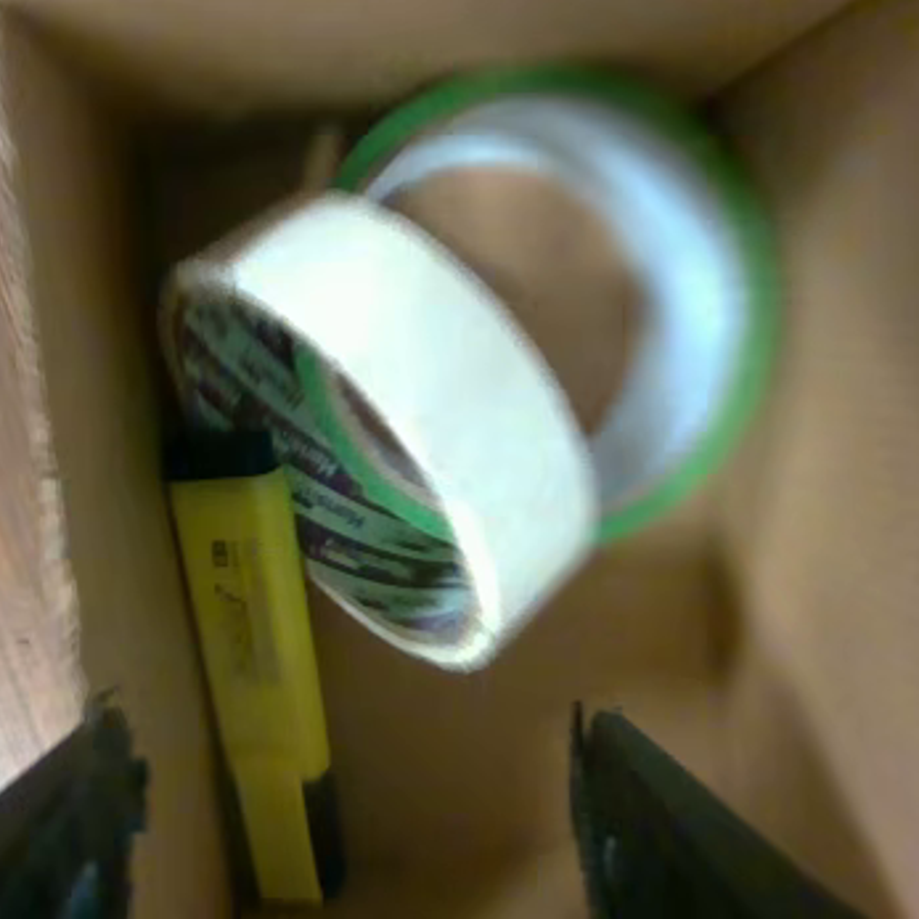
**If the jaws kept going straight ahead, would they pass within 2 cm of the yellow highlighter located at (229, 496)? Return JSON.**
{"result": false}

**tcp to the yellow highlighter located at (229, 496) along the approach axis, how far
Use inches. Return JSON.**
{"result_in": 3.4}

